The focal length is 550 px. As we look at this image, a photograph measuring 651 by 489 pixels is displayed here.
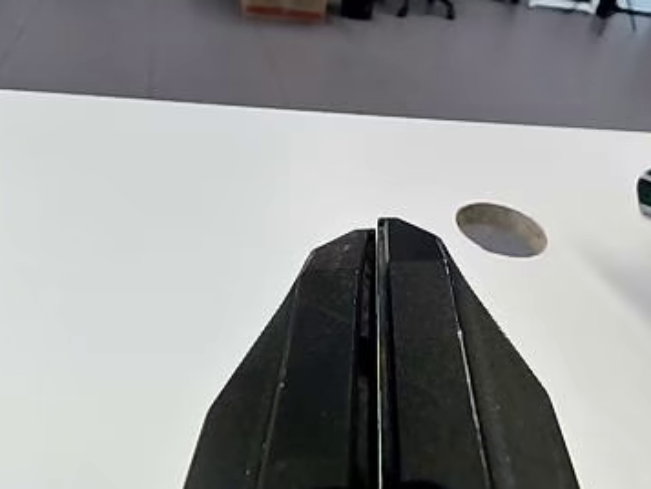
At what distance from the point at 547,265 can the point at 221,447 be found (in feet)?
1.09

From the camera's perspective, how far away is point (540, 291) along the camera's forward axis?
332mm

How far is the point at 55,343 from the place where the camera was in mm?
250

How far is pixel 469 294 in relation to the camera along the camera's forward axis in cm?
7.4

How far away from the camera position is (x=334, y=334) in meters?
0.07

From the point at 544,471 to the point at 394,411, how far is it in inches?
0.62

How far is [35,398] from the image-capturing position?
228 mm

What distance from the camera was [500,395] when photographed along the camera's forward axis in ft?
0.20

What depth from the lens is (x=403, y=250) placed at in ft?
0.27

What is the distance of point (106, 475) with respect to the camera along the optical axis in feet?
0.68

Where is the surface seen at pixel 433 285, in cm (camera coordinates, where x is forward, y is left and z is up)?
(7.5, -1.5, -0.6)

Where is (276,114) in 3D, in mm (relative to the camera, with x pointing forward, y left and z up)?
(438, 39, 105)

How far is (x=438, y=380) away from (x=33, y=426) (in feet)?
0.68

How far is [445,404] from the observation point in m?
0.06

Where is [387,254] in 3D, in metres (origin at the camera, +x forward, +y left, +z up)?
(0.081, -0.009, -0.001)
